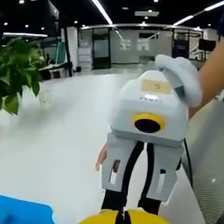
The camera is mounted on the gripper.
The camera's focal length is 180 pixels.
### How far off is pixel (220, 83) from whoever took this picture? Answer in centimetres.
24.8 cm.

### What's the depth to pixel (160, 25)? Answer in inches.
197.3 in.

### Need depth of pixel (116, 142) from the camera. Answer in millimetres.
183 mm.

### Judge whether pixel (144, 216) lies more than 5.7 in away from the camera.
No.

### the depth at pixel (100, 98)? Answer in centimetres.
90.0 cm.

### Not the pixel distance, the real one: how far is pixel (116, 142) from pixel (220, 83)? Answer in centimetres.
20.4 cm.

